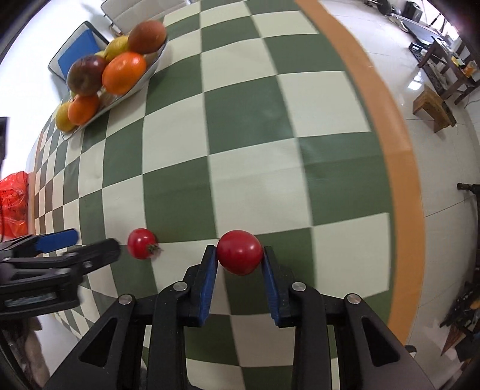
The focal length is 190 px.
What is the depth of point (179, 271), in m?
0.18
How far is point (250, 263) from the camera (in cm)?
11.4
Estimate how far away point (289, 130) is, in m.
0.16
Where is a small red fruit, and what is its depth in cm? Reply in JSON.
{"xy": [239, 249], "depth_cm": 11.5}
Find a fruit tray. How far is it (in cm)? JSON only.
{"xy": [150, 70], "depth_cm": 17.3}
